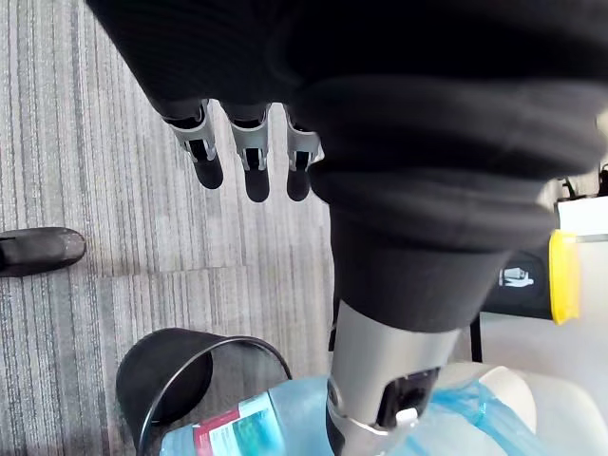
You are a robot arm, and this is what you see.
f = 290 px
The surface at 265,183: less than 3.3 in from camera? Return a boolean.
false
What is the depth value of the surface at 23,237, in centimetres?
40.1 cm
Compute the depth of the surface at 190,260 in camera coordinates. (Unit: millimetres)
548 mm
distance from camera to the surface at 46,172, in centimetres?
42.9 cm
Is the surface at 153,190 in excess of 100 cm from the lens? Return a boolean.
false
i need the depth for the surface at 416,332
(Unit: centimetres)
6.3 cm
